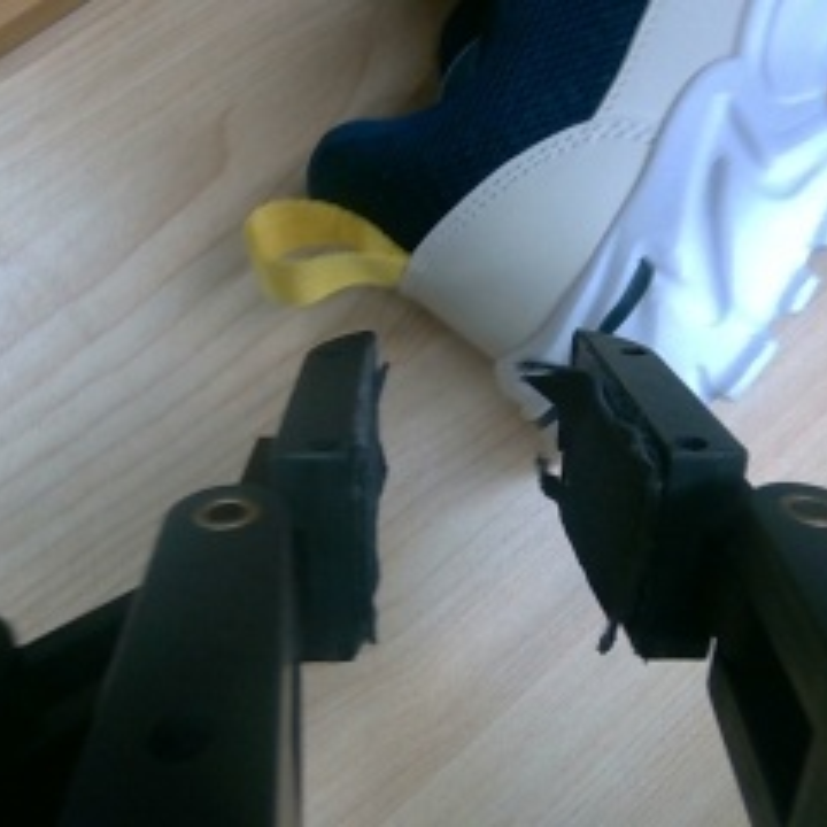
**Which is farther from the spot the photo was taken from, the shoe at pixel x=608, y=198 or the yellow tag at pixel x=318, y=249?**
The yellow tag

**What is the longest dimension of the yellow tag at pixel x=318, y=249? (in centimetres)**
3.0 centimetres

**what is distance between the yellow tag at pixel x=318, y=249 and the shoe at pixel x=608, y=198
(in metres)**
0.064 metres

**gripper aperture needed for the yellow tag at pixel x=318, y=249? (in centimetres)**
2.1 centimetres

